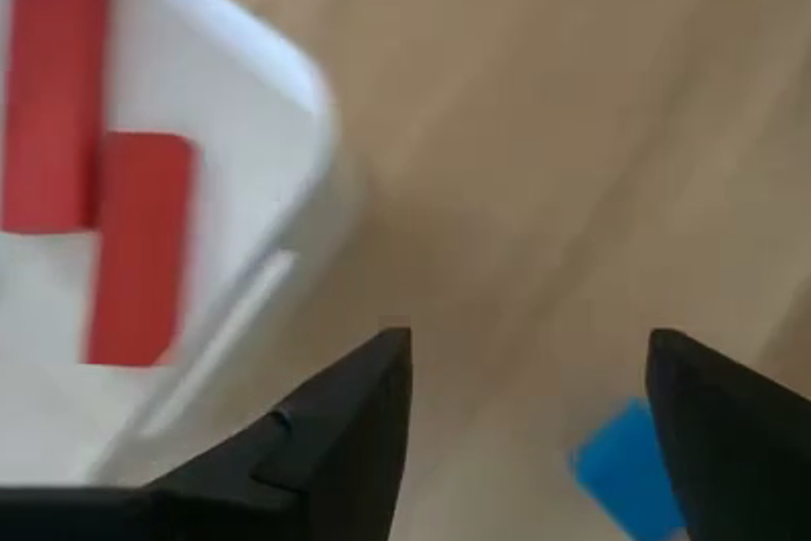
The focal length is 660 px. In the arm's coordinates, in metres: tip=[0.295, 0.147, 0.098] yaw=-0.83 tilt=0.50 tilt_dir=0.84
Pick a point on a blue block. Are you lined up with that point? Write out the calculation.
Blue block: at (618, 464)
Going straight down, the gripper lands at: (530, 353)
Error right in the picture ≈ 0.025 m
Error up in the picture ≈ -0.031 m
Picture right, in the arm's axes = (cos(yaw), sin(yaw)) = (cos(-0.83), sin(-0.83)) = (0.675, -0.738)
Picture up, in the arm's axes = (-sin(yaw), cos(yaw)) = (0.738, 0.675)
Move = error right × picture right + error up × picture up = 0.025 × (0.675, -0.738) + (-0.031) × (0.738, 0.675) = (-0.006, -0.039) m
Target = tip + move = (0.295, 0.147) + (-0.006, -0.039) = (0.289, 0.108) m
Distance to move = √((-0.006)² + (-0.039)²) = 0.039 m
Lined up (within 0.02 m)? 0.039 ≥ 0.02, so no
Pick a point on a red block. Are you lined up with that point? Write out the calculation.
Red block: at (53, 121)
Going straight down, the gripper lands at: (530, 353)
Error right in the picture ≈ -0.158 m
Error up in the picture ≈ 0.078 m
Picture right, in the arm's axes = (cos(yaw), sin(yaw)) = (cos(-0.83), sin(-0.83)) = (0.675, -0.738)
Picture up, in the arm's axes = (-sin(yaw), cos(yaw)) = (0.738, 0.675)
Move = error right × picture right + error up × picture up = -0.158 × (0.675, -0.738) + 0.078 × (0.738, 0.675) = (-0.049, 0.169) m
Target = tip + move = (0.295, 0.147) + (-0.049, 0.169) = (0.246, 0.316) m
Distance to move = √((-0.049)² + 0.169²) = 0.176 m
Lined up (within 0.02 m)? 0.176 ≥ 0.02, so no
